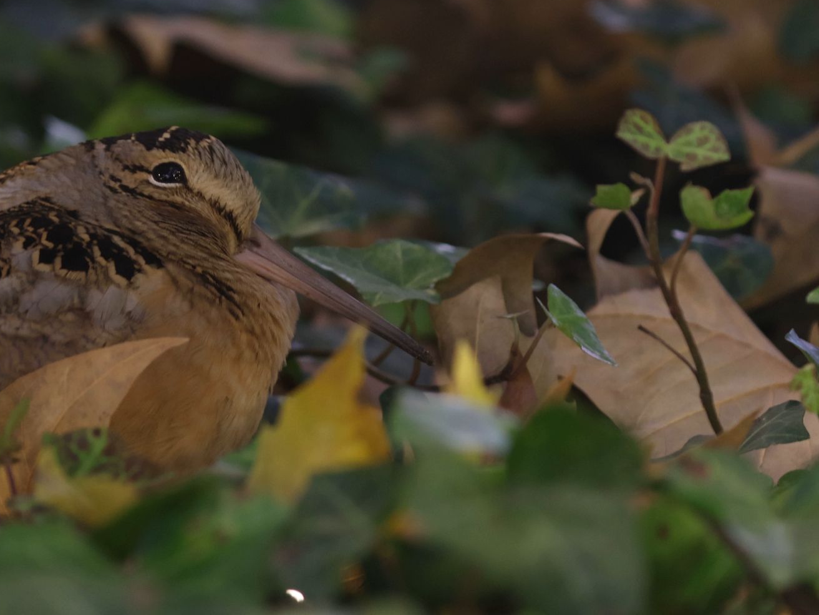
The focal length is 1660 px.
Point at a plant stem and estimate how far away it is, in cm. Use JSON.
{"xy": [672, 297], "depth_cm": 50.8}
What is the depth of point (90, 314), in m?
0.50
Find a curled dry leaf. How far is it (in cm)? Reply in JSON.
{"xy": [58, 406], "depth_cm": 46.7}
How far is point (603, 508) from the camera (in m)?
0.35
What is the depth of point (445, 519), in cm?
35.3
